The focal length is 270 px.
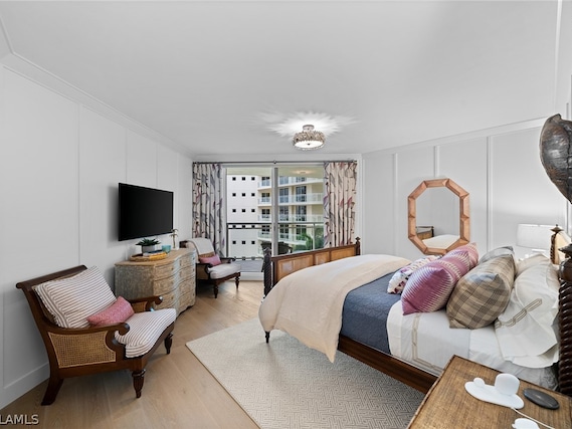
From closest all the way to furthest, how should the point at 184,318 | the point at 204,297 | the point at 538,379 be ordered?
the point at 538,379, the point at 184,318, the point at 204,297

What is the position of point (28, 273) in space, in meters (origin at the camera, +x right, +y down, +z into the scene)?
(-2.06, 0.47, 2.16)

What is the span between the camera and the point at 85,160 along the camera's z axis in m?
2.71

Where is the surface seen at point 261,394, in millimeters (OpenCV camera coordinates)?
(-188, 1416, 2097)

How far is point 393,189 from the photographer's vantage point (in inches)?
185

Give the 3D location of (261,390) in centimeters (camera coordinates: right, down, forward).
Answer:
(-19, 141, 214)

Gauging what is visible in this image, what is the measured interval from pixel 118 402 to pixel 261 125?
3.03 metres

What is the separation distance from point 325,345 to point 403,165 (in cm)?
350

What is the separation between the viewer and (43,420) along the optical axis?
185 cm

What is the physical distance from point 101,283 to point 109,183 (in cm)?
119

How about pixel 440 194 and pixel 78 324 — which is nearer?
pixel 78 324

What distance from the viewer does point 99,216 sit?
9.57 feet

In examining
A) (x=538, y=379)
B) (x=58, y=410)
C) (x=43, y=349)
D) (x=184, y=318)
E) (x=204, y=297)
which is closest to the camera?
(x=538, y=379)

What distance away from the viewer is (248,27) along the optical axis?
5.14 feet

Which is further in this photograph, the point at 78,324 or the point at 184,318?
the point at 184,318

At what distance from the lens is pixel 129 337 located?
2111mm

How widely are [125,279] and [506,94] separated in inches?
173

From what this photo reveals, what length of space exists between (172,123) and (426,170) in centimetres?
385

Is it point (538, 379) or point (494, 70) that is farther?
point (494, 70)

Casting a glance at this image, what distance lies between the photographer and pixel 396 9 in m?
1.42

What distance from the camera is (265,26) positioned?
1556 millimetres

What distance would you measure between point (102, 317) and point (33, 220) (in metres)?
0.97

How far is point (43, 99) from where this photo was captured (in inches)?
88.9
